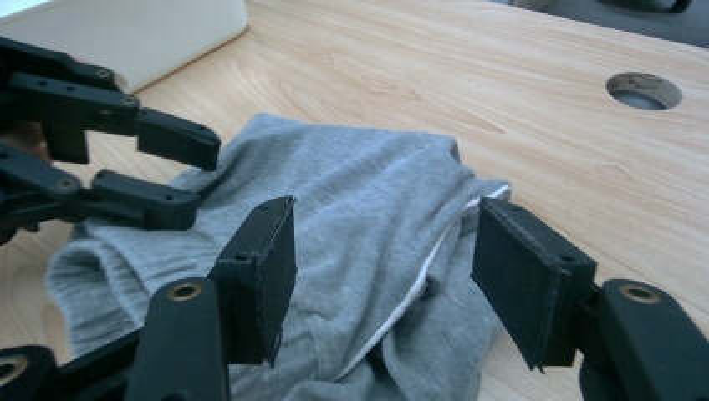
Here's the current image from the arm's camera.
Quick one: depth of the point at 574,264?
66 millimetres

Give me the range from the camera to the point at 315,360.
128 millimetres

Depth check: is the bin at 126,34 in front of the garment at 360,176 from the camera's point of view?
no

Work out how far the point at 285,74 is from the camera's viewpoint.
342 millimetres

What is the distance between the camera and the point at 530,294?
73 millimetres

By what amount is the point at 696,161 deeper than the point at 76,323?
109 millimetres

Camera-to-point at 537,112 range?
274 millimetres

